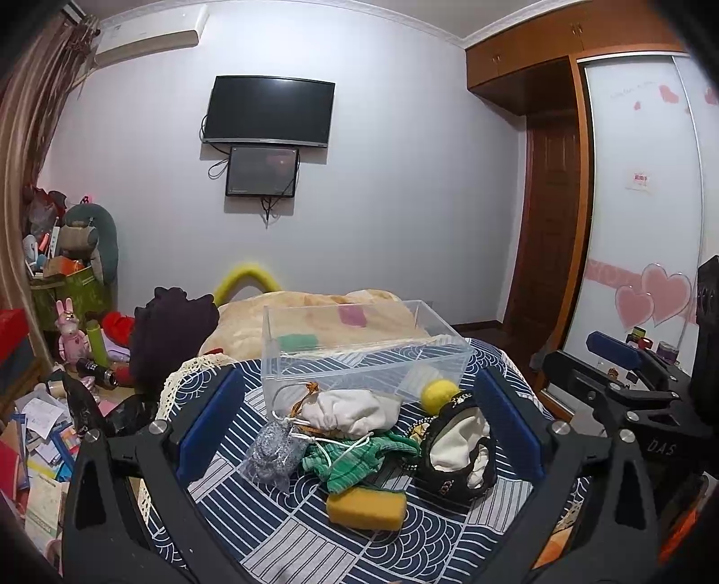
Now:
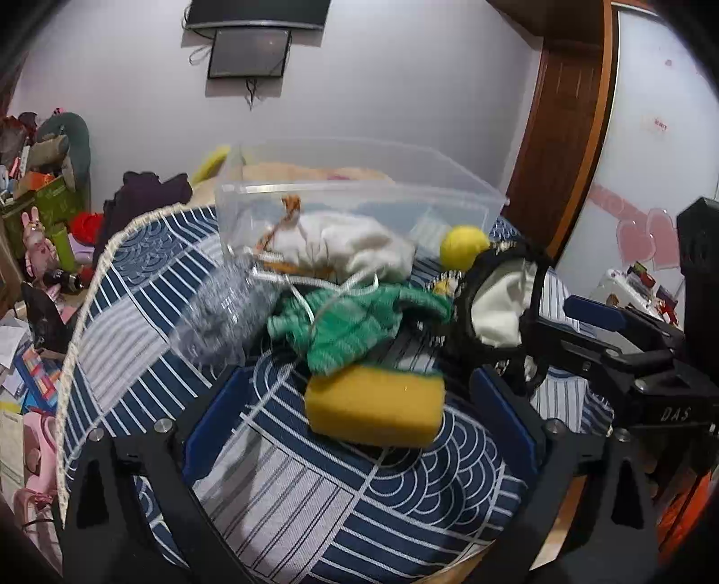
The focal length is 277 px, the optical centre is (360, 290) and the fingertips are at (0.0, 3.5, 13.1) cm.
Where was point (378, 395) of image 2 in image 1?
[367, 503]
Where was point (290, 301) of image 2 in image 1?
[315, 448]
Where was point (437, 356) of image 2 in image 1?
[414, 476]
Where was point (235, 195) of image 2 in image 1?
[275, 382]
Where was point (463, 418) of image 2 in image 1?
[430, 513]
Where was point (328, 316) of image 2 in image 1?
[339, 462]
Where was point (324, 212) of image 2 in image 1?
[335, 389]
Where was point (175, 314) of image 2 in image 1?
[236, 450]
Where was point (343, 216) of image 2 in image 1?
[348, 391]
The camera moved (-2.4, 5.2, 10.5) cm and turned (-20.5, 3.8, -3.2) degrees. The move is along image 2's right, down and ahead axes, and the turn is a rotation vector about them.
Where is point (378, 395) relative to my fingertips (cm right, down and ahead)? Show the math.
In image 1: (367, 503)
Lens distortion: too large to triangulate
Estimated depth: about 11.5 cm
Right of the camera: about 0.8 cm
Down from the camera: about 4.6 cm
Offset = (right, down, depth) - fingertips = (0.8, 4.6, 11.5) - (0.0, 3.5, 13.1) = (0.8, 1.1, -1.6) cm
Is that point where the fingertips would close? yes
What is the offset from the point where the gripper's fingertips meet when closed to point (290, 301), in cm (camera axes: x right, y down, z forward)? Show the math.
In image 1: (315, 448)
Lens distortion: too large to triangulate
Estimated depth: about 16.0 cm
Right of the camera = (x - centre x) * depth / focal length = (290 - 360) * 16.0 / 277 = -4.0 cm
Down from the camera = (y - centre y) * depth / focal length = (301 - 290) * 16.0 / 277 = 0.6 cm
Offset = (right, down, depth) - fingertips = (-4.0, 0.6, 16.0) - (0.0, 3.5, 13.1) = (-4.0, -2.9, 2.9) cm
Is that point where the fingertips would close? no
